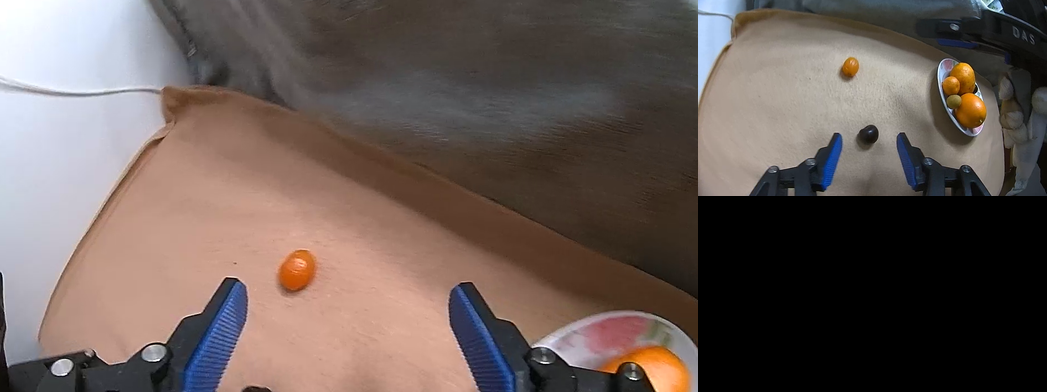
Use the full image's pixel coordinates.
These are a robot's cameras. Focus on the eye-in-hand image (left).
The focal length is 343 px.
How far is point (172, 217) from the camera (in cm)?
30.6
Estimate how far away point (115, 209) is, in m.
0.34
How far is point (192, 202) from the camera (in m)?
0.31
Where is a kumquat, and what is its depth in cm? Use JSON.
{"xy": [296, 270], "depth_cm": 22.4}
